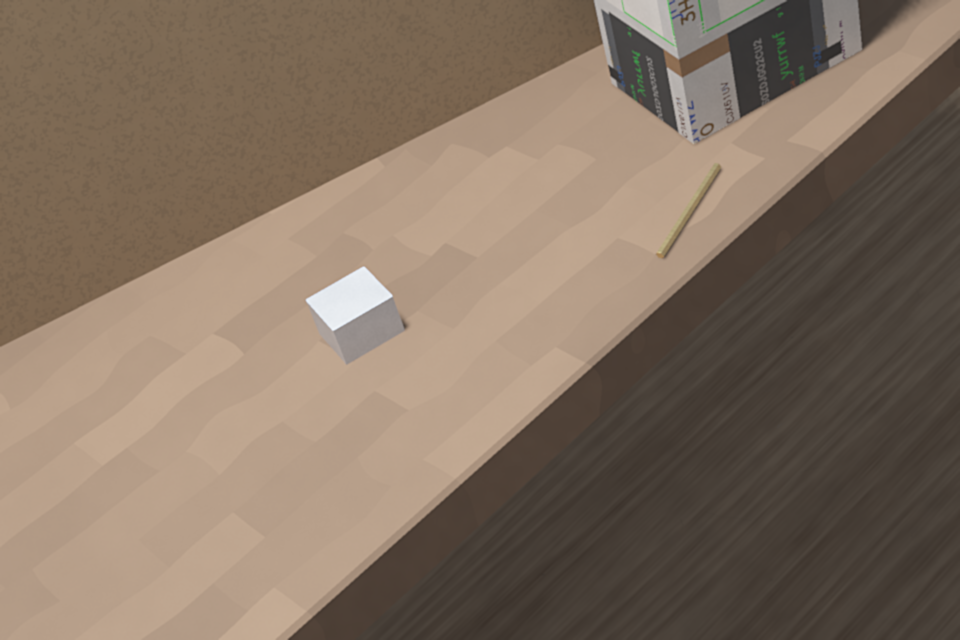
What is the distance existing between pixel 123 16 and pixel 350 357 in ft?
0.552

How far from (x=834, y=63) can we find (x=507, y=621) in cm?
72.3

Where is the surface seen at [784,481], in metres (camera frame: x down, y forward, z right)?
(0.136, 1.397, 0.257)

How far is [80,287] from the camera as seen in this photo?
0.740 metres

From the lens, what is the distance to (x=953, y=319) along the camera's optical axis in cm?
148.8

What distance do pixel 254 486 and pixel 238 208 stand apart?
0.167 m

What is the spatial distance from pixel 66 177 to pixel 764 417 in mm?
872

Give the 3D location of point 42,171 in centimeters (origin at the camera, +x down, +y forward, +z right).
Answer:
(-6.3, 70.1, -18.5)

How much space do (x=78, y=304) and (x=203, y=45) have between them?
0.133 meters

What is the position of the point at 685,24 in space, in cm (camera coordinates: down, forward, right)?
(-12.3, 69.0, 8.6)

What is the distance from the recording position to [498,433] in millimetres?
629

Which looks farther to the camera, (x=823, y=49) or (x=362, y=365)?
(x=823, y=49)

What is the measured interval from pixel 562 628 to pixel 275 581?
768mm

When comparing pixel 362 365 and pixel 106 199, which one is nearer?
pixel 362 365

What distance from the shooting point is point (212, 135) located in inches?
28.73

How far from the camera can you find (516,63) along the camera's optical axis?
0.785m

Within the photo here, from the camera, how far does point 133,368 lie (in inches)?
27.78

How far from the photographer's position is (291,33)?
721 millimetres

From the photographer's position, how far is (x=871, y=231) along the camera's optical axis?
1.597 meters

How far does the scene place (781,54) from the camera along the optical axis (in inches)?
28.62
